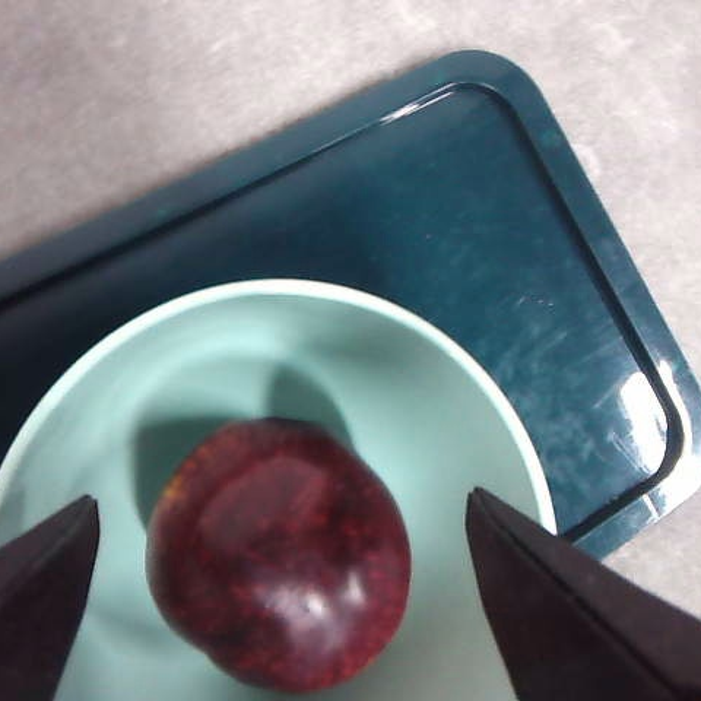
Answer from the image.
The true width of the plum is 6.1cm.
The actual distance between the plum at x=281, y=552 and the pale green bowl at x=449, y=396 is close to 5.7cm.
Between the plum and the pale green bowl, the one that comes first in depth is the plum.
